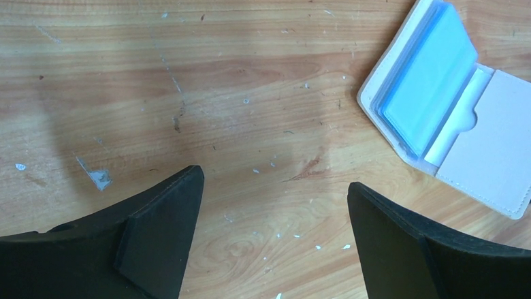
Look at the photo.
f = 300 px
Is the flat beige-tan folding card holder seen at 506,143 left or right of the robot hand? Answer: right
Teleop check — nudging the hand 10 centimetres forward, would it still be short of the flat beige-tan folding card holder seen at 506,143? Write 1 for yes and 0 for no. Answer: 0
